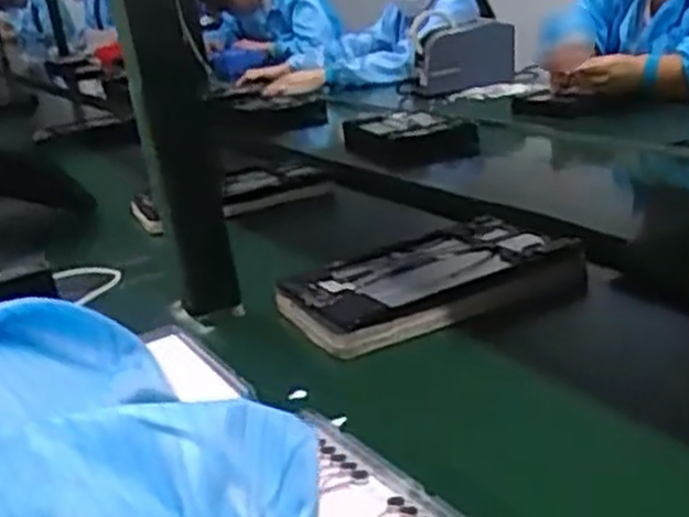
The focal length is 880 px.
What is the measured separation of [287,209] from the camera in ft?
4.019

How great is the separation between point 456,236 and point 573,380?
27.2 cm

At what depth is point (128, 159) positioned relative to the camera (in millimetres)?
1687

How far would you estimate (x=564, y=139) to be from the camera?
142.9 cm

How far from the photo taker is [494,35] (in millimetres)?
1821

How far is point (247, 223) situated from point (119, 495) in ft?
3.292

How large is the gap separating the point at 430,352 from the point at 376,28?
2.067m

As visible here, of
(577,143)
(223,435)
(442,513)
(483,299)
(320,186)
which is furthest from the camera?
(577,143)

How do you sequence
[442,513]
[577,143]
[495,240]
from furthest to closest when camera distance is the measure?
[577,143] > [495,240] > [442,513]

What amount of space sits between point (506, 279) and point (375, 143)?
2.781 ft

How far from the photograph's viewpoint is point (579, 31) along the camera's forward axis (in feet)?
5.700

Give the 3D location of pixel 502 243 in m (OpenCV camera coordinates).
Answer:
(0.153, -0.015, 0.845)

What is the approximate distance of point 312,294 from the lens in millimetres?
790

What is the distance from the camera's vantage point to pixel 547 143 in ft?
4.817

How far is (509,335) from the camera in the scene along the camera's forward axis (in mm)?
711

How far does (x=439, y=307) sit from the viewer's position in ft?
2.377

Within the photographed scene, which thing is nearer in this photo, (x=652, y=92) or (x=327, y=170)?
(x=327, y=170)

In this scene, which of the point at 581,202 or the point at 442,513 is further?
the point at 581,202

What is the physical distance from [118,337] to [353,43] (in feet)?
8.286

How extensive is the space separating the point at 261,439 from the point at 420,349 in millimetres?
496

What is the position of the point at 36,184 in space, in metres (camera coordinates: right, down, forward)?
(-0.434, -0.104, 1.314)

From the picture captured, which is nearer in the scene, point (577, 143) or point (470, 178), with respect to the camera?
point (577, 143)

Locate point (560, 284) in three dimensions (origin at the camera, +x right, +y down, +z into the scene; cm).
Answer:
(19.2, 2.3, 76.9)
